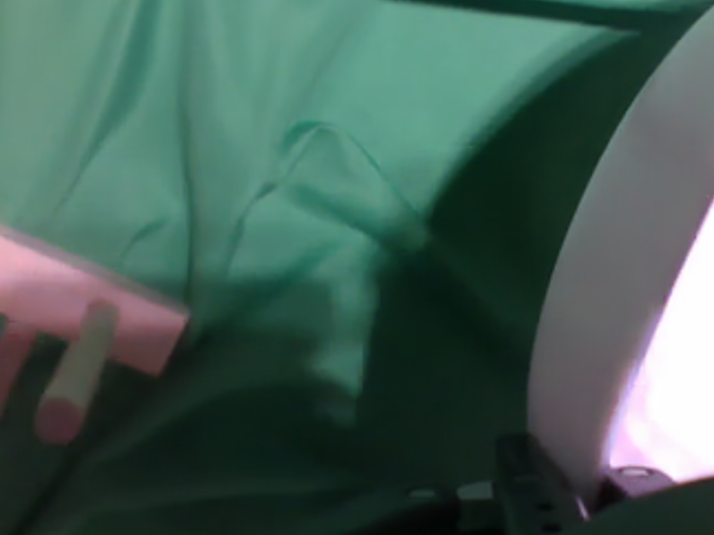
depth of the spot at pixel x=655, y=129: 15 centimetres.
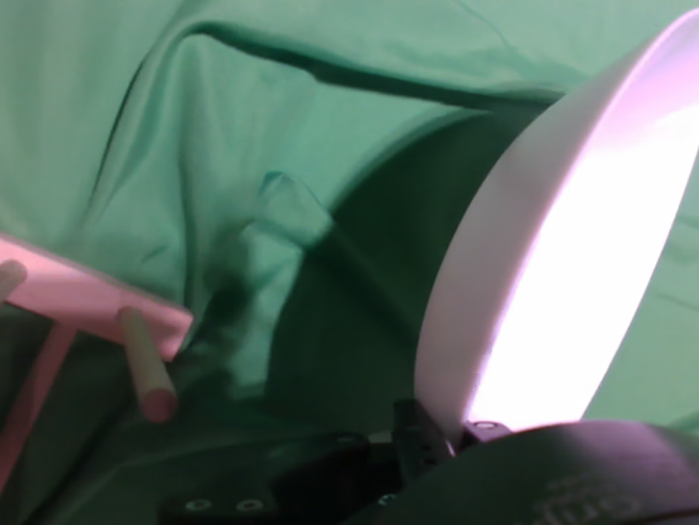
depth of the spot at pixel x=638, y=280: 24 centimetres.
